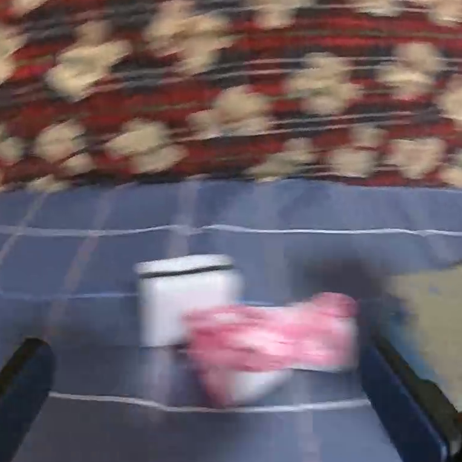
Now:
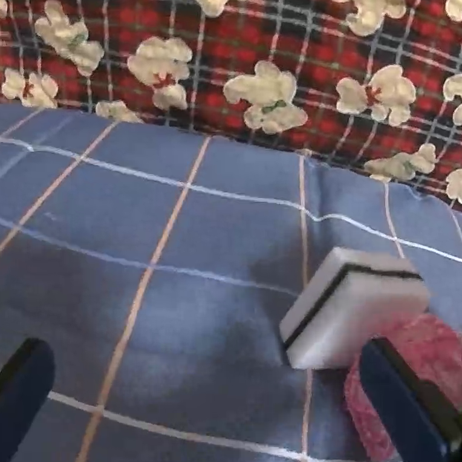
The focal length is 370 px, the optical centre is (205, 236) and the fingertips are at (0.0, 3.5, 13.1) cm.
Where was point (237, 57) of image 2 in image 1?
[112, 122]
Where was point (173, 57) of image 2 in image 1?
[65, 136]
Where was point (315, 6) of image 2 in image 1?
[158, 64]
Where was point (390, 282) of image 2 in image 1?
[196, 277]
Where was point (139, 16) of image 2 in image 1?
[37, 111]
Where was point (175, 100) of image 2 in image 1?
[78, 168]
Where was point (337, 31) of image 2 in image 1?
[178, 77]
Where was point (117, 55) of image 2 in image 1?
[30, 145]
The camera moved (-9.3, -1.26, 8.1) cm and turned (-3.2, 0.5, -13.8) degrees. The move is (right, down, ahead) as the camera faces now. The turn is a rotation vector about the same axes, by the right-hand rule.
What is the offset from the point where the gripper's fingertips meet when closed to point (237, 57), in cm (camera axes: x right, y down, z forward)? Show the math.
Same point in image 1: (112, 122)
Lens distortion: too large to triangulate
Depth by eye: about 28.0 cm
Right of the camera: about 2.7 cm
Down from the camera: about -14.8 cm
Offset = (right, down, depth) - fingertips = (2.7, -14.8, 28.0) - (0.0, 3.5, 13.1) = (2.7, -18.3, 14.9) cm
Would the fingertips close on that exact spot? no
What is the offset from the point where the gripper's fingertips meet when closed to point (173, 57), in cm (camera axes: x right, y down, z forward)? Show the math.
Same point in image 1: (65, 136)
Lens distortion: too large to triangulate
Depth by eye: about 28.9 cm
Right of the camera: about -2.8 cm
Down from the camera: about -15.3 cm
Offset = (right, down, depth) - fingertips = (-2.8, -15.3, 28.9) - (0.0, 3.5, 13.1) = (-2.8, -18.8, 15.8) cm
Would the fingertips close on that exact spot? no
